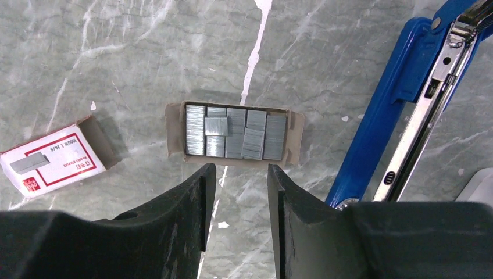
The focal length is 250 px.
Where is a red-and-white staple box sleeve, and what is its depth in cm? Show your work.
Pixel: (52, 160)
Opposite edges: (9, 179), (106, 140)
Size in pixels = √((106 − 9)² + (179 − 140)²) = 105 px
Physical size ≈ 7.3 cm
Distance from the camera = focal length × physical size / size in pixels = 250 × 7.3 / 105 = 17.4 cm
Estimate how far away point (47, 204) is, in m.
0.201
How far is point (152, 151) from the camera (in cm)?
18.3
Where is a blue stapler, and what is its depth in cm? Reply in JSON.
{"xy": [389, 110], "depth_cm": 15.6}
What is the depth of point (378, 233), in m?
0.032
